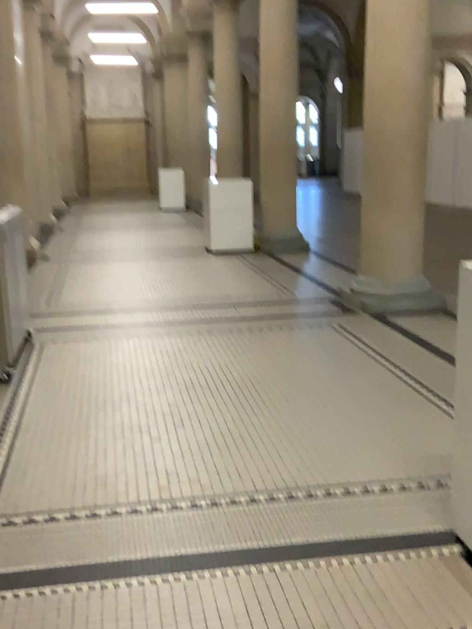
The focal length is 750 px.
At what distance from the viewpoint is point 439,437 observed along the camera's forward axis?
3625 mm

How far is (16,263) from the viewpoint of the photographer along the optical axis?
4616 millimetres

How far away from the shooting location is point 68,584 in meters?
2.43

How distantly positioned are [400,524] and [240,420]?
1.28m

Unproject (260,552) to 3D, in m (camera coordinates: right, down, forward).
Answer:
(0.09, 0.83, 2.61)

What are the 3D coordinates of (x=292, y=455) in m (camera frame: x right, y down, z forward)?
(0.26, 0.65, 3.43)

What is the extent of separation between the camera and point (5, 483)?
318 cm

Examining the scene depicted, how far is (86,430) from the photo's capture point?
12.3 feet

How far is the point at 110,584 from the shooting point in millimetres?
2430

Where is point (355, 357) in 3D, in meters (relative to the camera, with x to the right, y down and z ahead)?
(0.78, 0.28, 4.95)

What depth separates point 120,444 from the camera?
11.7ft

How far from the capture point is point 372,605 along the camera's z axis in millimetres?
2309

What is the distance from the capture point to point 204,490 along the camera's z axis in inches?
122
